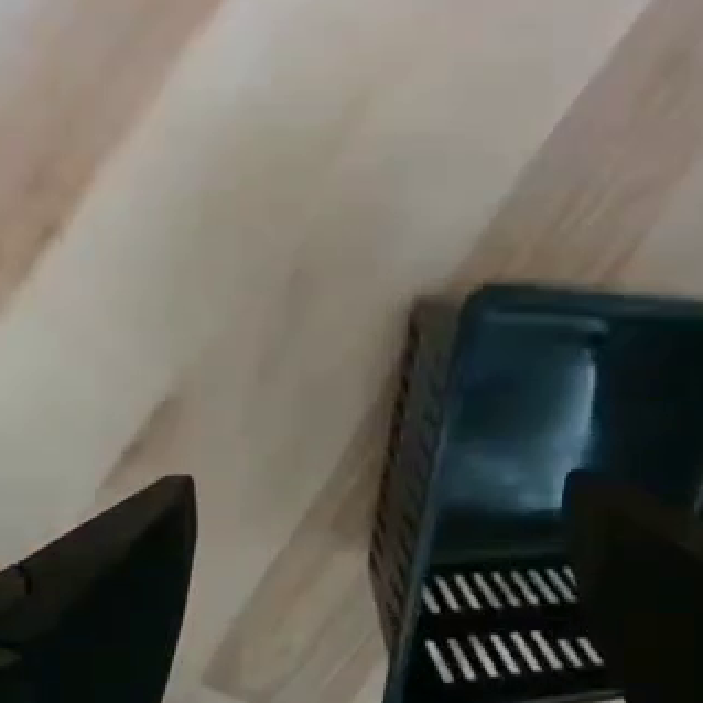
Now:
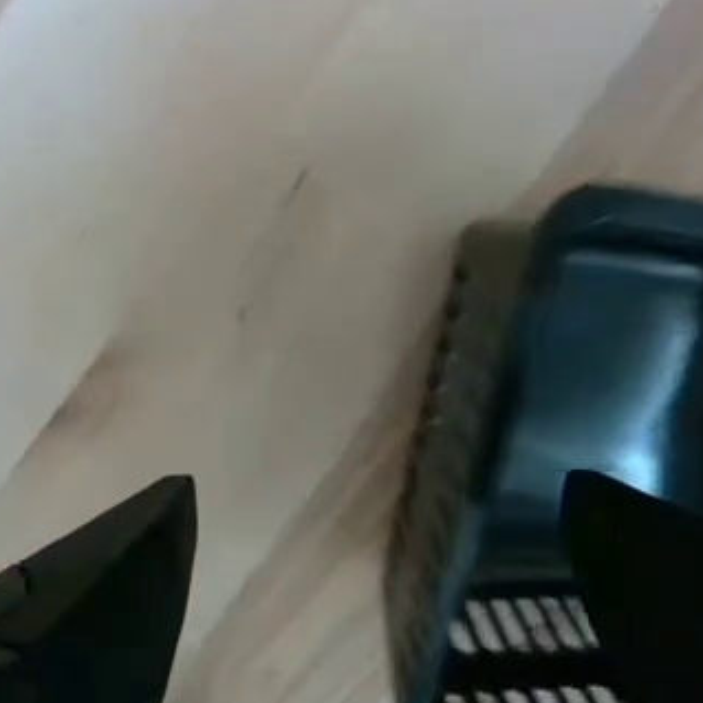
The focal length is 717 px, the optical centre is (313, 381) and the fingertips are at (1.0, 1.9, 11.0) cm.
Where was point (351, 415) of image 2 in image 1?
[340, 438]
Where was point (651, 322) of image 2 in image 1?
[553, 364]
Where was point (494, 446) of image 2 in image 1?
[444, 458]
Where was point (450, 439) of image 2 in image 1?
[416, 452]
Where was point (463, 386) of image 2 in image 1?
[422, 413]
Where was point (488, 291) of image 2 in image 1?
[433, 345]
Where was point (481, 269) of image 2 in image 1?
[427, 329]
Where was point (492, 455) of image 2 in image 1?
[443, 465]
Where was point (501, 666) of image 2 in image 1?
[463, 620]
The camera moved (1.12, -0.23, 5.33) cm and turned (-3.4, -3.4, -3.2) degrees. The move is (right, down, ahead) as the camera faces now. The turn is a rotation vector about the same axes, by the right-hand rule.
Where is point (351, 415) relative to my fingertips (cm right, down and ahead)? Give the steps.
Same point in image 1: (340, 438)
Lens distortion: small
Corrected for the turn = (340, 438) rotated by (3.4, 3.4, 3.2) degrees = (381, 398)
Parallax in x = 381 − 351 = 30 px
Pixels from centre = 381 − 313 = 68 px
Depth = (focal length × move right − pixels from centre × move ahead) ÷ parallax = (717 × 1.12 − 68 × 5.33) ÷ 30 = (803.04 − 362.44) ÷ 30 = 440.6 ÷ 30 = 14.7 cm
Right of the camera = (x − centre x) × depth ÷ focal length = (351 − 313) × 14.7 ÷ 717 = 0.8 cm
Down from the camera = (y − centre y) × depth ÷ focal length = (415 − 381) × 14.7 ÷ 717 = 0.7 cm
From the fingertips = (right, down, depth) − fingertips = (0.8, 0.7, 14.7) − (1.0, 1.9, 11.0) = (-0.2, -1.2, 3.7) cm
If I closed now, would that point be between the fingertips? no
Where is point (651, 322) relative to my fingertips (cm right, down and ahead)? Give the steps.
Same point in image 1: (553, 364)
Lens distortion: small
Corrected for the turn = (553, 364) rotated by (3.4, 3.4, 3.2) degrees = (604, 335)
Parallax in x = 604 − 651 = -47 px
Pixels from centre = 604 − 313 = 291 px
Depth = (focal length × move right − pixels from centre × move ahead) ÷ parallax = (717 × 1.12 − 291 × 5.33) ÷ (-47) = (803.04 − 1551.03) ÷ (-47) = -747.99 ÷ (-47) = 15.9 cm
Right of the camera = (x − centre x) × depth ÷ focal length = (651 − 313) × 15.9 ÷ 717 = 7.5 cm
Down from the camera = (y − centre y) × depth ÷ focal length = (322 − 381) × 15.9 ÷ 717 = -1.3 cm
From the fingertips = (right, down, depth) − fingertips = (7.5, -1.3, 15.9) − (1.0, 1.9, 11.0) = (6.5, -3.2, 4.9) cm
If I closed now, would that point be between the fingertips? no
